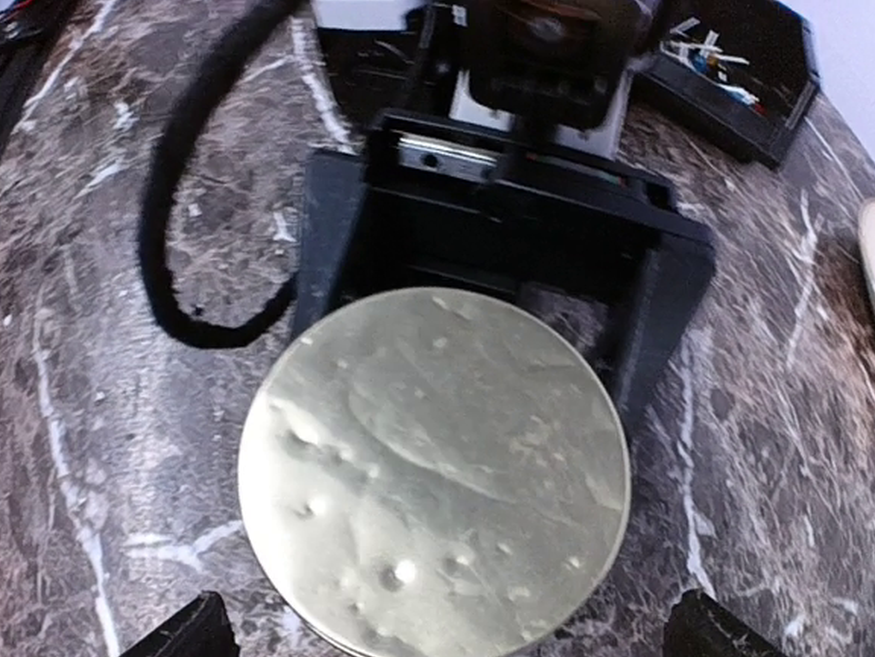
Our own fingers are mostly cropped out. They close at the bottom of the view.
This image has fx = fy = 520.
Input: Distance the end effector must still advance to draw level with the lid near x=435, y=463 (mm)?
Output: 22
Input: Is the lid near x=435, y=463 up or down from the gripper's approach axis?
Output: up
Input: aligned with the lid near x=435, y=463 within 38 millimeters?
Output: yep
